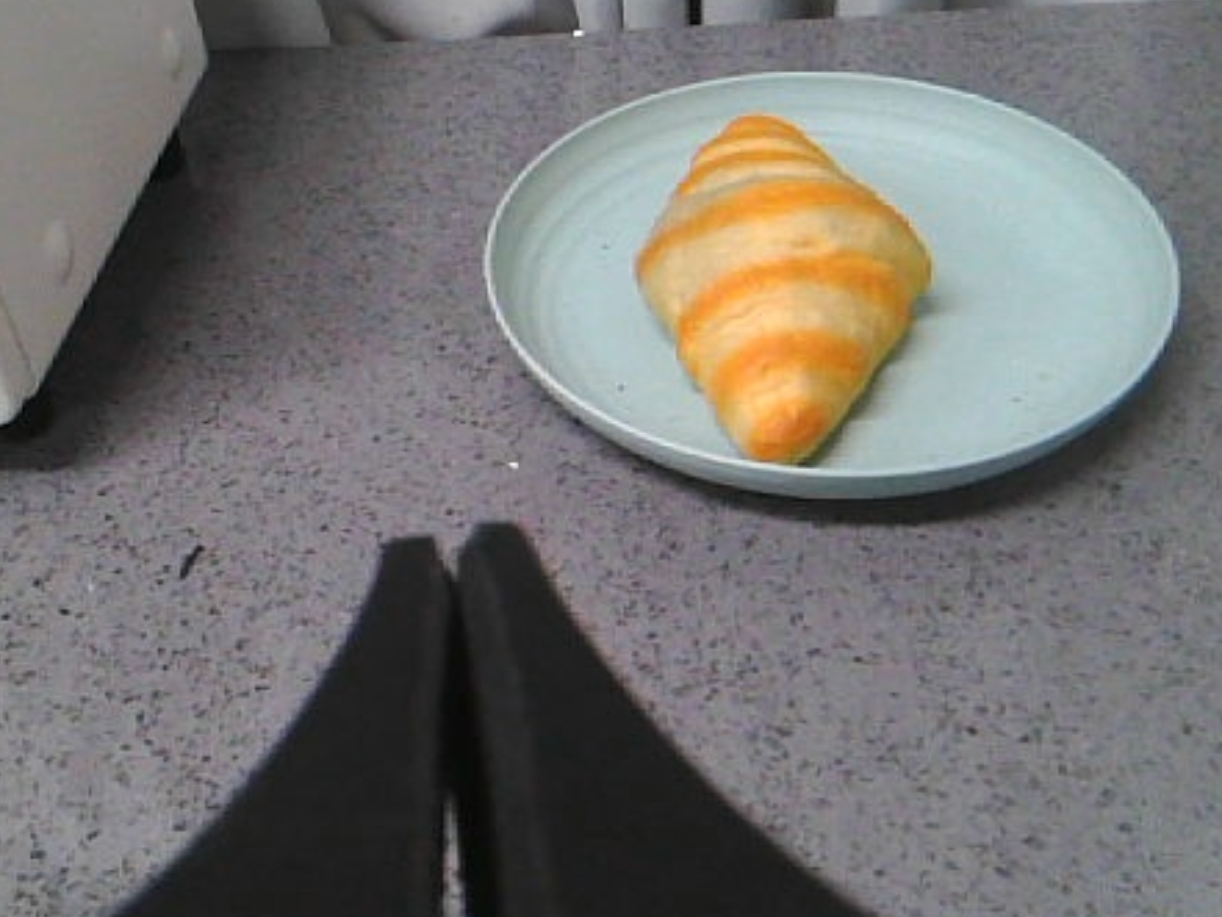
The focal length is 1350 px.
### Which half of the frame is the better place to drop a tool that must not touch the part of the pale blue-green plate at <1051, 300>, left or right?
left

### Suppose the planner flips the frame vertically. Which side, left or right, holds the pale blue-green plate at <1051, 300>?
right

